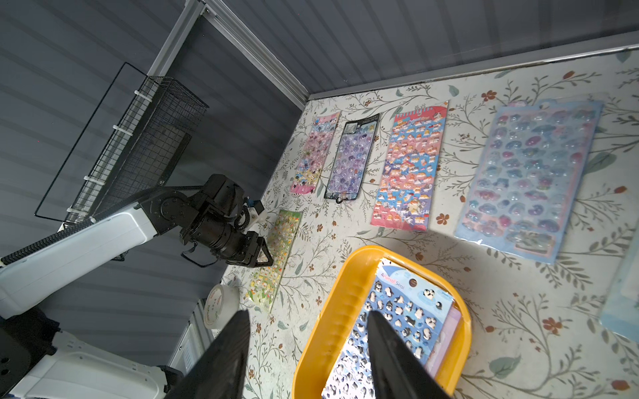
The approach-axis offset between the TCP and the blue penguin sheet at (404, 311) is 13.6 centimeters.
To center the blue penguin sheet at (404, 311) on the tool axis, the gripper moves 12.2 centimeters to the right and 16.7 centimeters down.
